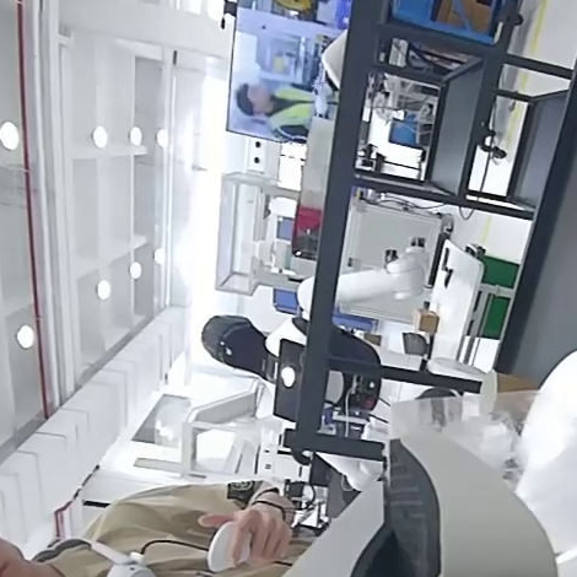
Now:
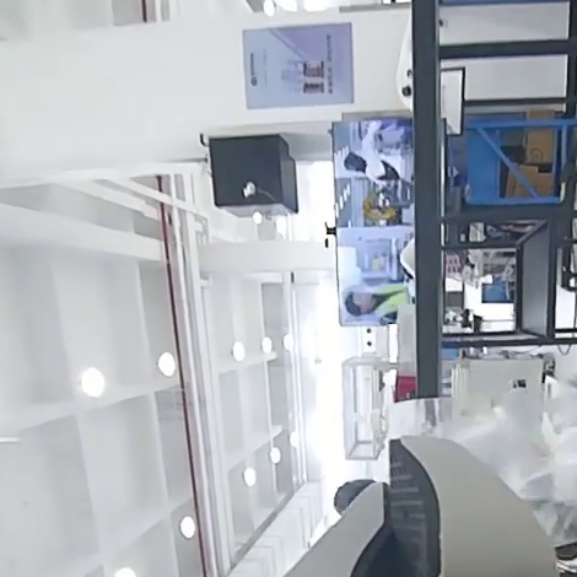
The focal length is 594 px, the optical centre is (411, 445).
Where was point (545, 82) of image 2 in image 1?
out of view
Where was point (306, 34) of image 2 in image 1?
out of view
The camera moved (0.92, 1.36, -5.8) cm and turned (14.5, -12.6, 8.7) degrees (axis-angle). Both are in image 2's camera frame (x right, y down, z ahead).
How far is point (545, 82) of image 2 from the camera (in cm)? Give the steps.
Match in image 1: out of view, so can't triangulate
Estimated depth ≈ 321.2 cm
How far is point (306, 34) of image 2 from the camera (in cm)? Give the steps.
Match in image 1: out of view, so can't triangulate
Estimated depth ≈ 308.4 cm
